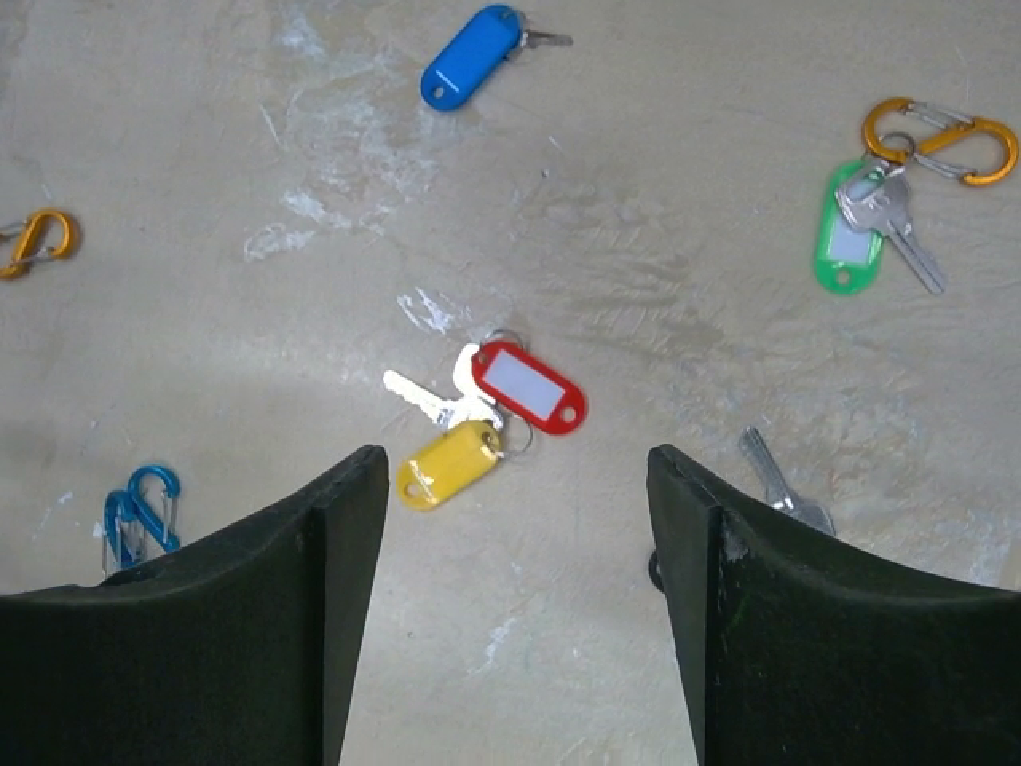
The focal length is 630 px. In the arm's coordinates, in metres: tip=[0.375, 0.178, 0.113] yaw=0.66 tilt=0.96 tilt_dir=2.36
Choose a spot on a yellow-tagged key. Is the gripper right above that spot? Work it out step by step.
Yellow-tagged key: pixel (463, 455)
Going straight down, the gripper lands at: (563, 445)
Offset right in the picture: about -0.039 m
Offset up in the picture: about -0.004 m
Picture right, in the arm's axes = (cos(yaw), sin(yaw)) = (cos(0.66), sin(0.66)) = (0.790, 0.613)
Picture up, in the arm's axes = (-sin(yaw), cos(yaw)) = (-0.613, 0.790)
Move = offset right * picture right + offset up * picture up = -0.039 * (0.790, 0.613) + (-0.004) * (-0.613, 0.790) = (-0.028, -0.027) m
Target = tip + move = (0.375, 0.178) + (-0.028, -0.027) = (0.347, 0.151) m
Distance to move = sqrt((-0.028)^2 + (-0.027)^2) = 0.039 m
Lined up (within 0.02 m)? 0.039 >= 0.02, so no
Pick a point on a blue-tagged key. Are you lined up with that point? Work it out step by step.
Blue-tagged key: pixel (495, 35)
Going straight down, the gripper lands at: (563, 445)
Offset right in the picture: about -0.025 m
Offset up in the picture: about 0.161 m
Picture right, in the arm's axes = (cos(yaw), sin(yaw)) = (cos(0.66), sin(0.66)) = (0.790, 0.613)
Picture up, in the arm's axes = (-sin(yaw), cos(yaw)) = (-0.613, 0.790)
Move = offset right * picture right + offset up * picture up = -0.025 * (0.790, 0.613) + 0.161 * (-0.613, 0.790) = (-0.118, 0.112) m
Target = tip + move = (0.375, 0.178) + (-0.118, 0.112) = (0.257, 0.290) m
Distance to move = sqrt((-0.118)^2 + 0.112^2) = 0.163 m
Lined up (within 0.02 m)? 0.163 >= 0.02, so no
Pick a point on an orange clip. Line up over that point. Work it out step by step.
Orange clip: pixel (34, 230)
Going straight down, the gripper lands at: (563, 445)
Offset right in the picture: about -0.241 m
Offset up in the picture: about 0.097 m
Picture right, in the arm's axes = (cos(yaw), sin(yaw)) = (cos(0.66), sin(0.66)) = (0.790, 0.613)
Picture up, in the arm's axes = (-sin(yaw), cos(yaw)) = (-0.613, 0.790)
Move = offset right * picture right + offset up * picture up = -0.241 * (0.790, 0.613) + 0.097 * (-0.613, 0.790) = (-0.250, -0.071) m
Target = tip + move = (0.375, 0.178) + (-0.250, -0.071) = (0.125, 0.107) m
Distance to move = sqrt((-0.250)^2 + (-0.071)^2) = 0.260 m
Lined up already (within 0.02 m)? 0.260 >= 0.02, so no
